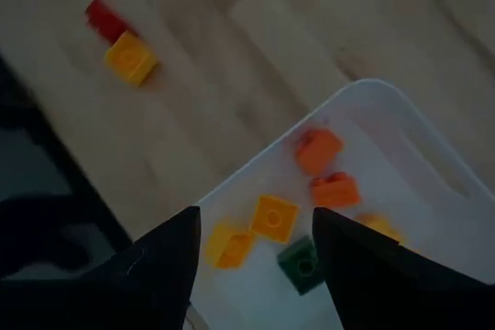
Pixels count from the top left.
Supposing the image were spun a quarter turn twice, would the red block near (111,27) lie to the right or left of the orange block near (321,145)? right
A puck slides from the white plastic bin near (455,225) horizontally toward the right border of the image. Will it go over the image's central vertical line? no
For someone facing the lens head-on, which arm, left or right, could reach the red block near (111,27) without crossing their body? right
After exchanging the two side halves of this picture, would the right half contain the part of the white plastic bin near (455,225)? no
